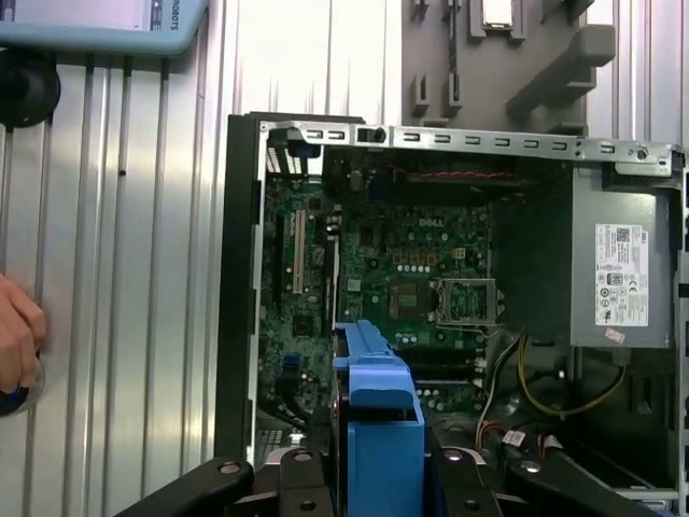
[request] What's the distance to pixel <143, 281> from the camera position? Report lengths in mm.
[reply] 458 mm from the camera.
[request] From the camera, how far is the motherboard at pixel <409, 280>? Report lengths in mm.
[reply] The depth is 456 mm.
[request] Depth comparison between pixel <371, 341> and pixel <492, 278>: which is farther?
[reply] Pixel <492, 278> is the more distant one.
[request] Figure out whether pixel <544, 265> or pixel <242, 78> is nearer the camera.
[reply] pixel <544, 265>
